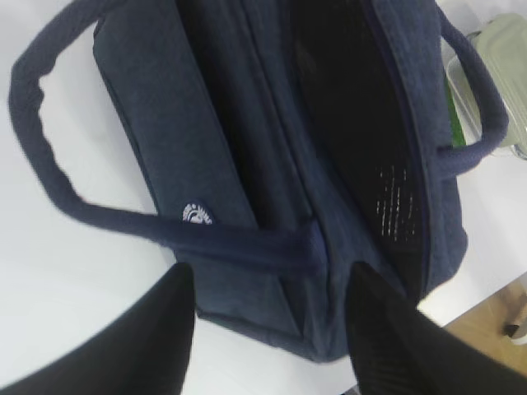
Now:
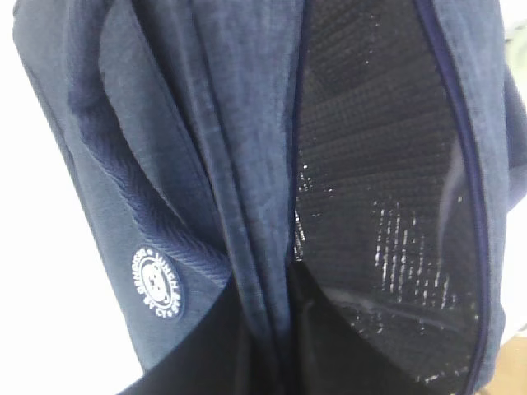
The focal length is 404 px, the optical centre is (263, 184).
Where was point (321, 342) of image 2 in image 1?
on the gripper
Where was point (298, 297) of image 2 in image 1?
on the gripper
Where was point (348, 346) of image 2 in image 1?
on the gripper
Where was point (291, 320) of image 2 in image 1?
on the gripper
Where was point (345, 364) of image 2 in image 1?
on the gripper
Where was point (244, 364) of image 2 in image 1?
on the gripper
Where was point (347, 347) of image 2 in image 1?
on the gripper
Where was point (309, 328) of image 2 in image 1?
on the gripper
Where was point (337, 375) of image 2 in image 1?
on the gripper
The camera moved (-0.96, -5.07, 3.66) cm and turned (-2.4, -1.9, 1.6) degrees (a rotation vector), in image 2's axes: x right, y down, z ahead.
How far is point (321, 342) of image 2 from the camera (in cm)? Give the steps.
In image 1: it moves with the camera, so can't triangulate
Depth by eye ≈ 7.7 cm
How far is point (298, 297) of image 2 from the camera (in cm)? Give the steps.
In image 1: it moves with the camera, so can't triangulate
Depth by eye ≈ 9.4 cm
